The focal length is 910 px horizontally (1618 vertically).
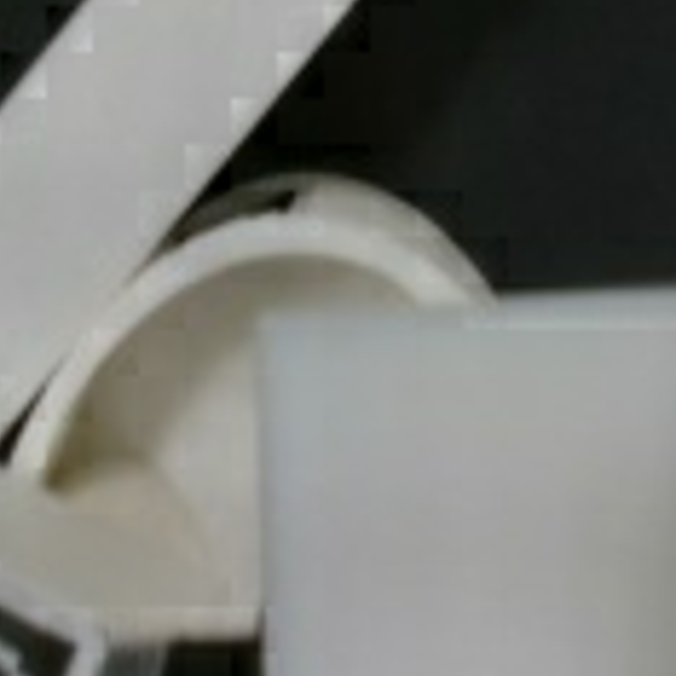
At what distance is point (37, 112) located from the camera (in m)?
0.127

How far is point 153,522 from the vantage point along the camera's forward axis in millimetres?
154

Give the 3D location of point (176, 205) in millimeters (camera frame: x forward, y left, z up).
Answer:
(129, 22, 10)

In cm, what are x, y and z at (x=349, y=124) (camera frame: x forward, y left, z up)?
(15.5, -0.2, 2.1)

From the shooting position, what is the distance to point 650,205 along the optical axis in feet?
0.511

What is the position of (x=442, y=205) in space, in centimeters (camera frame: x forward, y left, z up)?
(15.7, -1.8, 1.3)

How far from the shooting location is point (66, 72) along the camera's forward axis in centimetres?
12.6

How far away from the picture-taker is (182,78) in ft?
0.414

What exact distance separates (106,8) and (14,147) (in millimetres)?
16

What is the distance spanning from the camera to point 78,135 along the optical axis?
127 millimetres

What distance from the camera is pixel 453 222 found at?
0.157m

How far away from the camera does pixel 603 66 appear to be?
153mm

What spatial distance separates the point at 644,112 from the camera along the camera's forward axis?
154mm

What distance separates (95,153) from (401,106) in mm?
52
